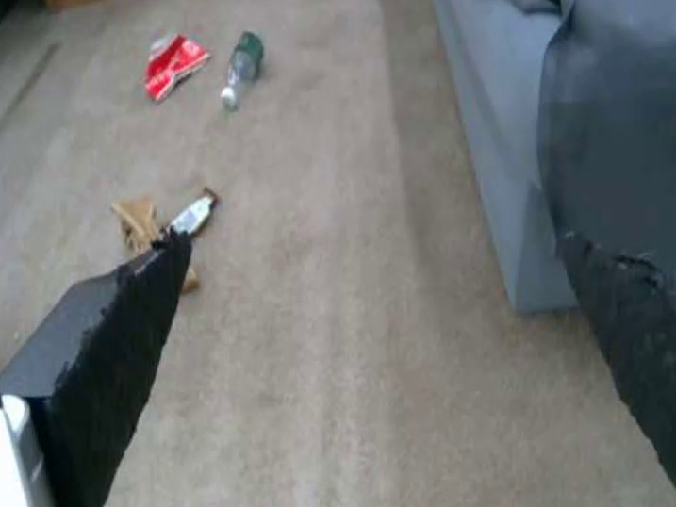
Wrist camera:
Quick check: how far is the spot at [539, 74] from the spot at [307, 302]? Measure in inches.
They're about 15.6 inches apart.
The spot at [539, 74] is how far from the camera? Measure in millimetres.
I'd say 364 millimetres.
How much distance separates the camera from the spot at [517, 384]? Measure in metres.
It's about 0.540 metres away.
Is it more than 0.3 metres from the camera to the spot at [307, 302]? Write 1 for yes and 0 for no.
1
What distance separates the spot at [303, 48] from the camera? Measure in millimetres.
Looks like 1082 millimetres.
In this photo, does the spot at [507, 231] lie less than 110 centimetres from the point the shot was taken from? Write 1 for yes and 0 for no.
1
